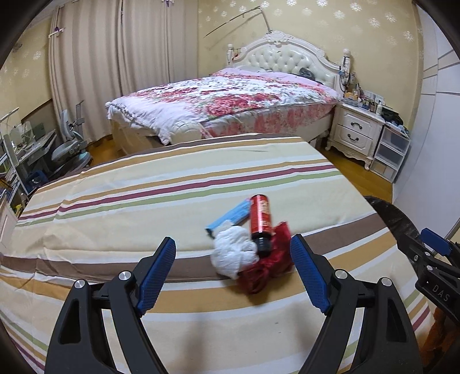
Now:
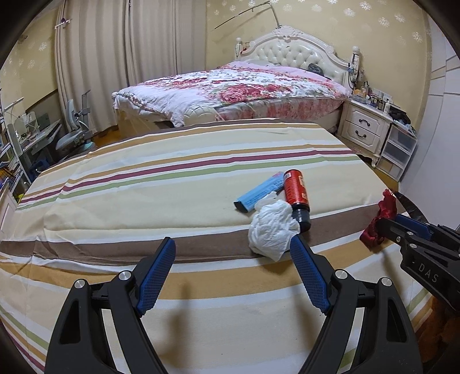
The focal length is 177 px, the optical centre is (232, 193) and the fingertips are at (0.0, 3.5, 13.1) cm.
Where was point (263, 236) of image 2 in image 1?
[218, 258]
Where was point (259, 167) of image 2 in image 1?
[233, 190]
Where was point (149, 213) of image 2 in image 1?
[133, 237]
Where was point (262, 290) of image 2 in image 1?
[225, 308]
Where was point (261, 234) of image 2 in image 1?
[216, 256]
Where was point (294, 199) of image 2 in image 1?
[257, 227]
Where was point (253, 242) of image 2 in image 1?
[213, 264]
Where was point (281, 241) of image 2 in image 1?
[232, 261]
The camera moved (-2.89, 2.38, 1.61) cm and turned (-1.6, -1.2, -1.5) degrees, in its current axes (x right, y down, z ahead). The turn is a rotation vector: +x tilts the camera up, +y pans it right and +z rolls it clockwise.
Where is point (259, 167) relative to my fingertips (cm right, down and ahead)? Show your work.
Match in image 1: (233, 190)
Lens distortion: small
With the camera's turn undone = (233, 190) rotated by (1.6, 1.2, 1.5) degrees = (237, 185)
Shift in x = 237 - 259 = -22 px
Pixels from centre = 237 - 232 = 5 px
Depth = (focal length × move right - pixels from centre × move ahead) / shift = (177 × (-2.89) - 5 × 1.61) / (-22) = (-511.53 - 8.05) / (-22) = -519.58 / (-22) = 23.6 cm
Right of the camera = (x - centre x) × depth / focal length = (259 - 232) × 23.6 / 177 = 3.6 cm
Down from the camera = (y - centre y) × depth / focal length = (167 - 193) × 23.6 / 177 = -3.5 cm
Offset = (right, down, depth) - fingertips = (3.6, -3.5, 23.6) - (0.0, 3.5, 13.1) = (3.6, -7.0, 10.5) cm
Between the fingers? no
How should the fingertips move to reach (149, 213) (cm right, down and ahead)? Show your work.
Match in image 1: (133, 237)
Lens distortion: too large to triangulate
Estimated depth ≈ 17.5 cm
Right of the camera ≈ -9.0 cm
Down from the camera ≈ 2.2 cm
Offset = (right, down, depth) - fingertips = (-9.0, 2.2, 17.5) - (0.0, 3.5, 13.1) = (-9.0, -1.3, 4.4) cm
Between the fingers? no
